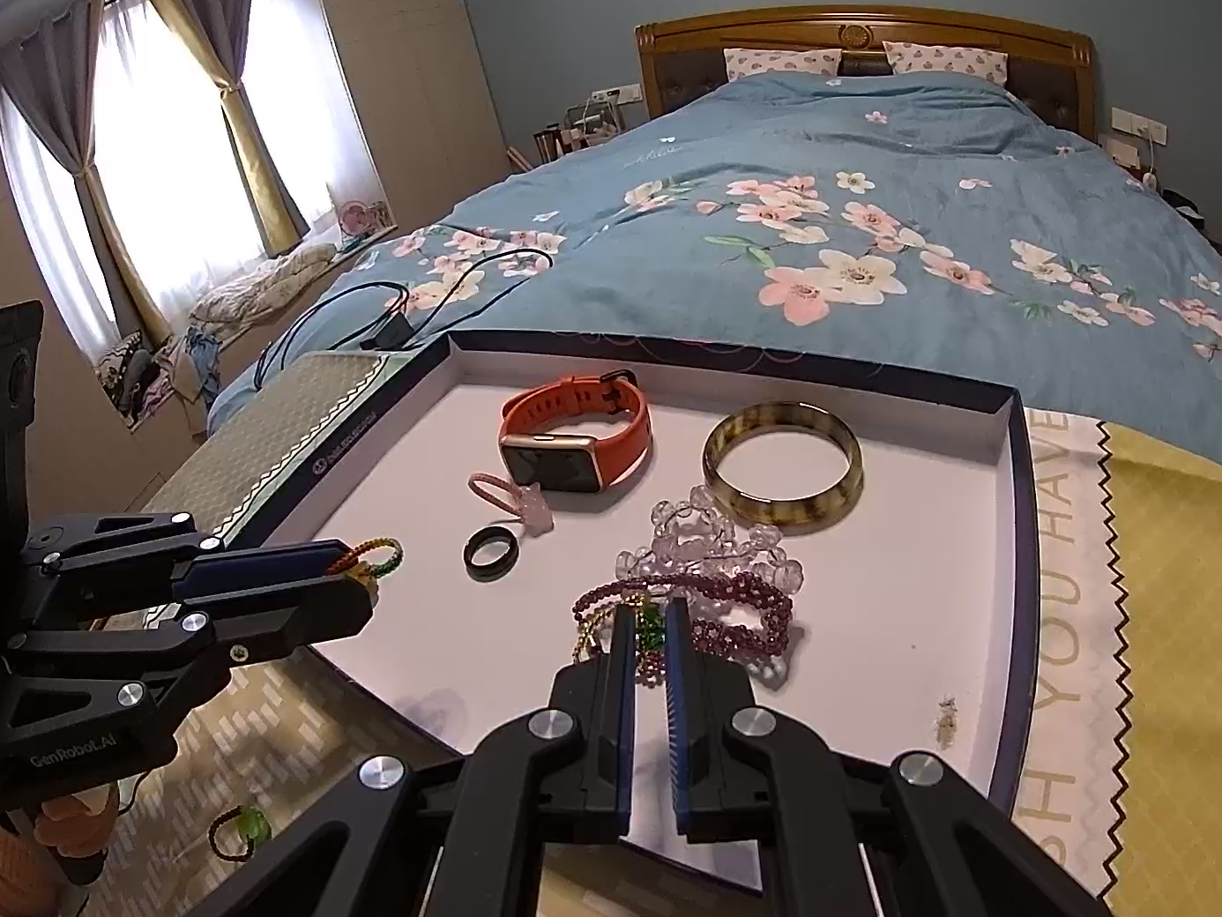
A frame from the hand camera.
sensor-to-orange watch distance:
208 millimeters
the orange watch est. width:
62 millimeters
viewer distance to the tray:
157 millimeters
